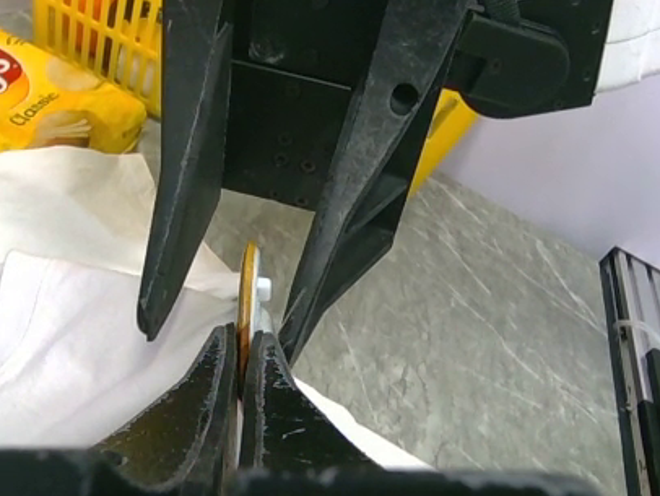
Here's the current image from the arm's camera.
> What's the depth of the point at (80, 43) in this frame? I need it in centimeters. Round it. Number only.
57
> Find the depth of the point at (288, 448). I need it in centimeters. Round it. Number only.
8
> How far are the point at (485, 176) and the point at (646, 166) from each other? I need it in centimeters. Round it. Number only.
18
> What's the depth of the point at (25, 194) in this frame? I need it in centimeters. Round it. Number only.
42
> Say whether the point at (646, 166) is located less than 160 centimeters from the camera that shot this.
yes
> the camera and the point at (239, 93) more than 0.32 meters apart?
no
